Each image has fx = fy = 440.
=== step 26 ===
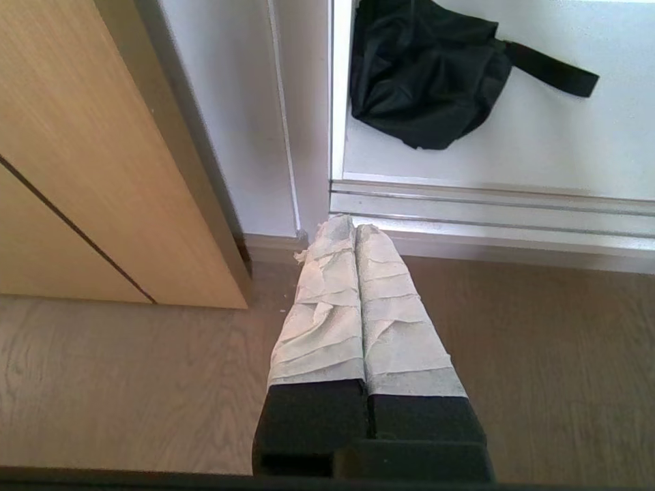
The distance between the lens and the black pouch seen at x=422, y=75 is 76.6 cm.
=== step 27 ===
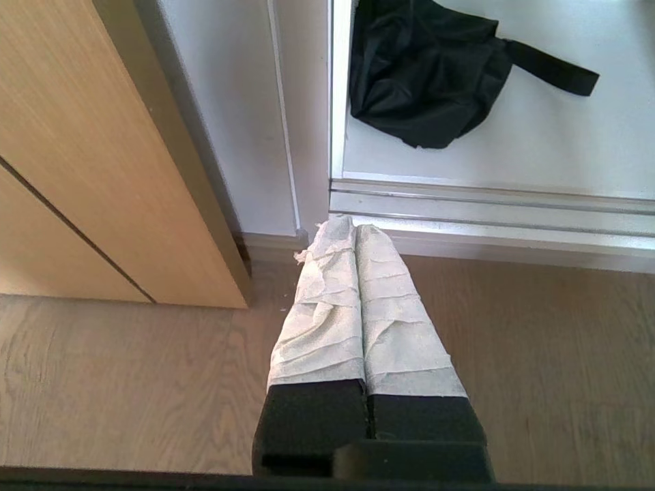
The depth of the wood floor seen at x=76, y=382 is 68.2 cm.
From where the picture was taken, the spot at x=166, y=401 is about 67.3 cm away.
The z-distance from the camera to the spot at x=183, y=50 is 39.8 cm.
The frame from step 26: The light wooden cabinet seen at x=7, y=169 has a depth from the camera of 38.5 cm.
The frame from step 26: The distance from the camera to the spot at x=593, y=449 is 66.2 cm.
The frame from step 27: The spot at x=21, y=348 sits 70.2 cm from the camera.
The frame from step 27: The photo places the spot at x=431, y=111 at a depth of 73.5 cm.
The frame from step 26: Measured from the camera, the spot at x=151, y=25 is 36.8 cm away.
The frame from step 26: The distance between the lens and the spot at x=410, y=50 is 76.9 cm.
